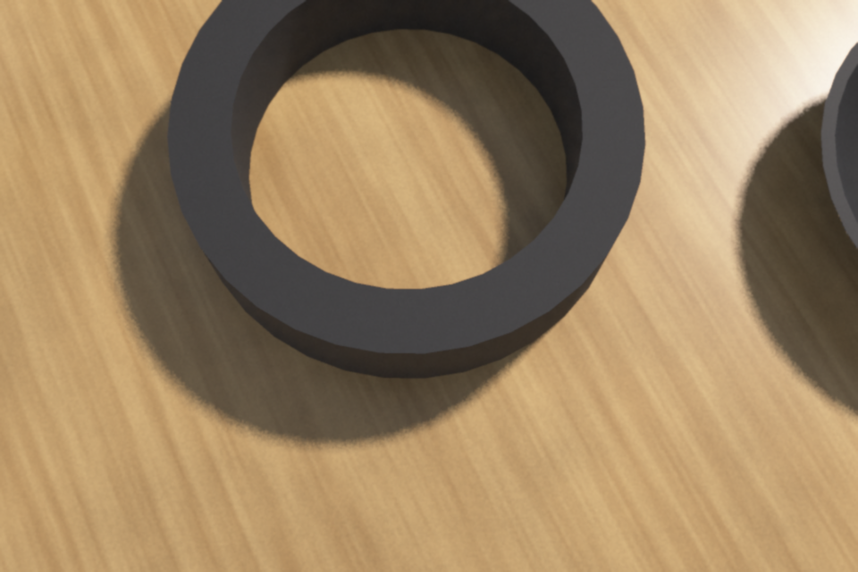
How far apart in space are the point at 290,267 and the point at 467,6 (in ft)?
0.259

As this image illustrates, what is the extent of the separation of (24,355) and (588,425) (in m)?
0.127

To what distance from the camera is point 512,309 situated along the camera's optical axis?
198 mm

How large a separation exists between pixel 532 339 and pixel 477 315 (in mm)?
24

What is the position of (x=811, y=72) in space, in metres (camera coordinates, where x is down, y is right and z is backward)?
(-0.053, 0.095, -0.242)

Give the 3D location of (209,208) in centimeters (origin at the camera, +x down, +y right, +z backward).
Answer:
(-1.6, -4.6, -20.4)

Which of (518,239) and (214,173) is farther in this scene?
(518,239)

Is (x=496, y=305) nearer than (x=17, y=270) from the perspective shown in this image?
Yes

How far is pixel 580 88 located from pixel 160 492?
0.415ft

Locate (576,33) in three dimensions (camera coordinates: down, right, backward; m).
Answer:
(-0.056, 0.033, -0.217)

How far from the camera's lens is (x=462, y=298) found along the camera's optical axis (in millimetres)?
198

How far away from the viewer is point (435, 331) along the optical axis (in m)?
0.196

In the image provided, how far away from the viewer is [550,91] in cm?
23.2

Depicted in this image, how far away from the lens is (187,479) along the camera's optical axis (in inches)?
8.28

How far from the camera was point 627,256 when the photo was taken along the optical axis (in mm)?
227

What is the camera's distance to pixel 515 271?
20.0 cm

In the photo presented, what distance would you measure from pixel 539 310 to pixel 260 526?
75 mm

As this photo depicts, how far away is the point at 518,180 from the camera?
9.15 inches

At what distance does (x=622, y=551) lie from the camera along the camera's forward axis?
0.678 feet

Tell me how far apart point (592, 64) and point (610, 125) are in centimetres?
1.5
